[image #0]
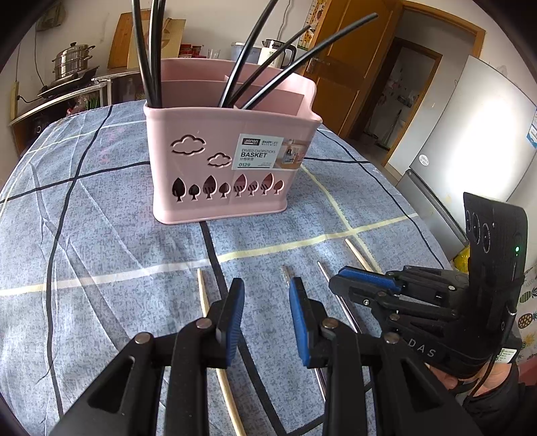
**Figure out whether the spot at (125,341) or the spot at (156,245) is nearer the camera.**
spot at (125,341)

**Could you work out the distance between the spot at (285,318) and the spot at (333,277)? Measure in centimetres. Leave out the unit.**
5.3

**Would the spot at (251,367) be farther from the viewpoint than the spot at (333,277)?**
no

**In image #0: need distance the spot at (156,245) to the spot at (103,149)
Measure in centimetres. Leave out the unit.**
21.0

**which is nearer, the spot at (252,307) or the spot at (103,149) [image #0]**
spot at (252,307)

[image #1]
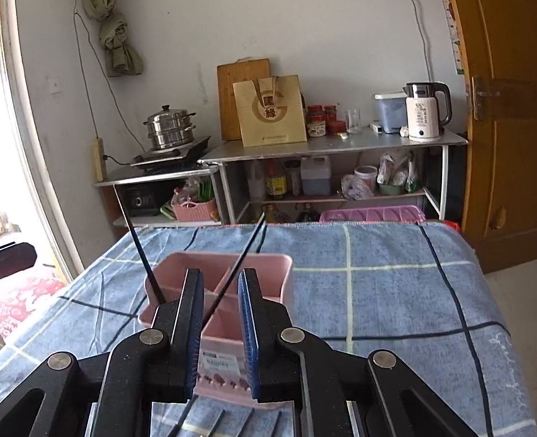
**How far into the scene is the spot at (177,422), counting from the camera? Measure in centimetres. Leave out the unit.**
25.9

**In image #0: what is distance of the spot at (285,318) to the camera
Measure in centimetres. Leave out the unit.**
15.3

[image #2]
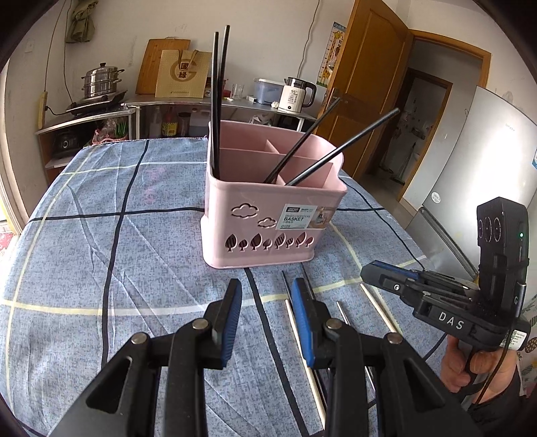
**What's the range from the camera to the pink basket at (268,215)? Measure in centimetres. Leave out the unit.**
20.0

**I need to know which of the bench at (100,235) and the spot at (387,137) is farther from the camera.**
spot at (387,137)

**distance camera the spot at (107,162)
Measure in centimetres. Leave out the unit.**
33.4

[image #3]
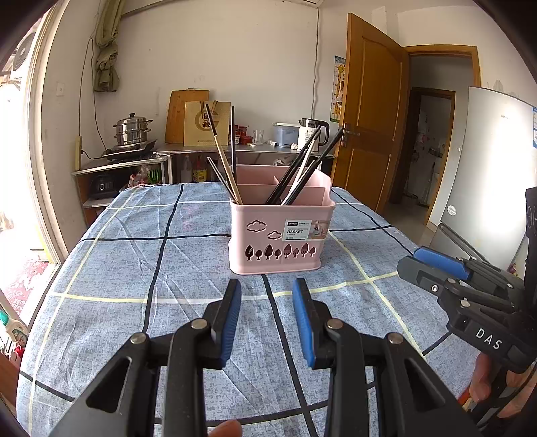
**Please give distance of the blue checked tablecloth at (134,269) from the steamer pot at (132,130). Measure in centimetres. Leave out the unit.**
124.8

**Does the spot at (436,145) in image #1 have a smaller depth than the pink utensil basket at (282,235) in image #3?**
no

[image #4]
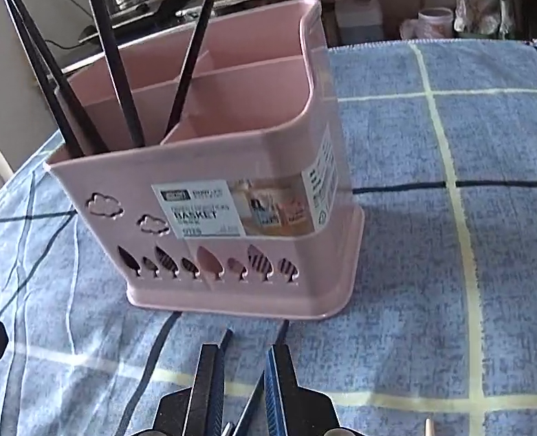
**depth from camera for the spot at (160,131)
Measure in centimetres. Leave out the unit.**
22.1

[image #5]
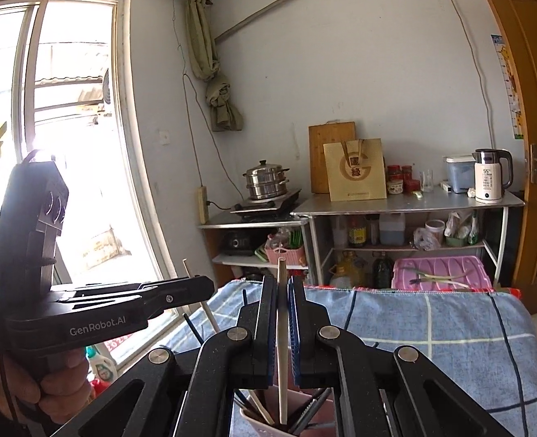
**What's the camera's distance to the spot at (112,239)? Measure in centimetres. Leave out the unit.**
353.8

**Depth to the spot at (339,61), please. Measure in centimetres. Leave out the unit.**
131.8

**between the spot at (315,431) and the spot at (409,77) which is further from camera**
spot at (409,77)

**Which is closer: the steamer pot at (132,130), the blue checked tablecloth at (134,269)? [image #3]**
blue checked tablecloth

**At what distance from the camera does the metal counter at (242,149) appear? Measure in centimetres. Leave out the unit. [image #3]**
119.9

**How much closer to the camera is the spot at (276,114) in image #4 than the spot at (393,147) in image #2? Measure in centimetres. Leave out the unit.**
264.6

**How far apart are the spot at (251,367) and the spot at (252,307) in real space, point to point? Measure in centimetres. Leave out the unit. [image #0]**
4.7

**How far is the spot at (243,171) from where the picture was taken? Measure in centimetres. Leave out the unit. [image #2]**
20.6

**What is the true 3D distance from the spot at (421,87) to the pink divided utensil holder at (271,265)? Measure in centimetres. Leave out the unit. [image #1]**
108.9

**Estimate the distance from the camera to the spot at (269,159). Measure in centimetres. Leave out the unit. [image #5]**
175.5

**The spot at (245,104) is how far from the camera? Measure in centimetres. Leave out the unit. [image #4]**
19.8

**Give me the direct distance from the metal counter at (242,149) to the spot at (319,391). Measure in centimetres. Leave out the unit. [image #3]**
124.9

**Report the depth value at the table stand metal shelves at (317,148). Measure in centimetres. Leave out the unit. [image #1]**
122.4

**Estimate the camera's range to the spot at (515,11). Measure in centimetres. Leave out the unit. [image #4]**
117.0

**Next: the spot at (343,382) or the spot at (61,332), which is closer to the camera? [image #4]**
spot at (343,382)

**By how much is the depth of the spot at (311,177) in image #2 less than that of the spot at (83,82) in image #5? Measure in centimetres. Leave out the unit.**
179.5

